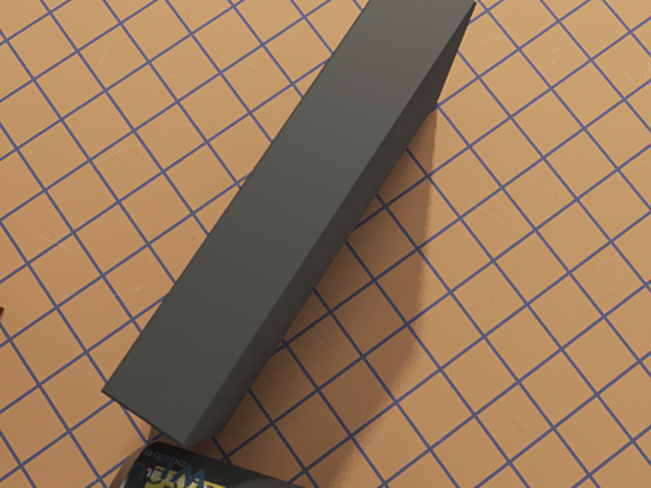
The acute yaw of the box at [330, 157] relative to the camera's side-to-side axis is 57 degrees.
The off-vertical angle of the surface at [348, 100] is 90 degrees.
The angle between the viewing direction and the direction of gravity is 11 degrees.
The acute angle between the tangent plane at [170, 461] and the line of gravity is 22 degrees.
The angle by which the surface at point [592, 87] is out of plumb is 90 degrees.
